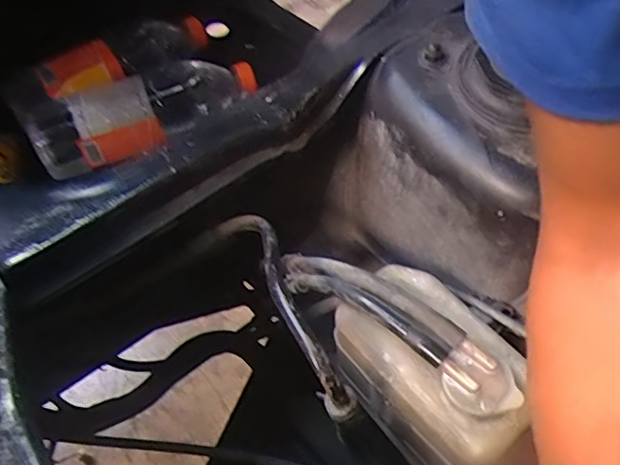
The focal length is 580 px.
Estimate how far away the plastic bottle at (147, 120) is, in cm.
66.5
